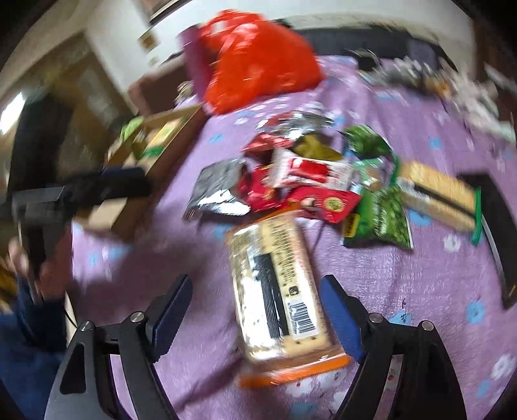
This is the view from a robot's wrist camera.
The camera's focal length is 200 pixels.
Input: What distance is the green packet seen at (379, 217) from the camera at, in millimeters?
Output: 124 mm
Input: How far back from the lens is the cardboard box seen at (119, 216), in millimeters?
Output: 208 mm
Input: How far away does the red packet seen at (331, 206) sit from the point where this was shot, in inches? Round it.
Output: 6 in
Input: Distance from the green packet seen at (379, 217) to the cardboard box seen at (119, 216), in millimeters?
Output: 275 mm
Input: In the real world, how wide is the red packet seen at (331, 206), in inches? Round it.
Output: 1 in
